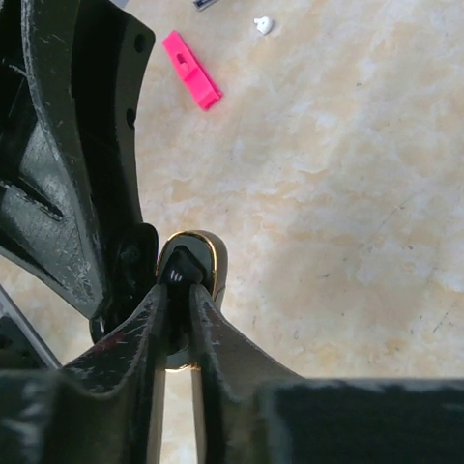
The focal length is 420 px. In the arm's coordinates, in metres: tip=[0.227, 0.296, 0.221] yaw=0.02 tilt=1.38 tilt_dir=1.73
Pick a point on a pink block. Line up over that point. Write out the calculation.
Pink block: pixel (205, 91)
Going straight down, the gripper lands at: (178, 292)
Error right in the picture ~ -0.101 m (measured parallel to the ground, though from here the point appears right of the landing spot)
Error up in the picture ~ 0.307 m
Picture right, in the arm's axes = (cos(yaw), sin(yaw)) = (cos(0.02), sin(0.02)) = (1.000, 0.020)
Picture up, in the arm's axes = (-sin(yaw), cos(yaw)) = (-0.020, 1.000)
Move = error right * picture right + error up * picture up = -0.101 * (1.000, 0.020) + 0.307 * (-0.020, 1.000) = (-0.107, 0.305) m
Goal = tip + move = (0.227, 0.296) + (-0.107, 0.305) = (0.120, 0.601) m
Length of the move = sqrt((-0.107)**2 + 0.305**2) = 0.323 m
Lined up already (within 0.02 m)? 0.323 >= 0.02, so no
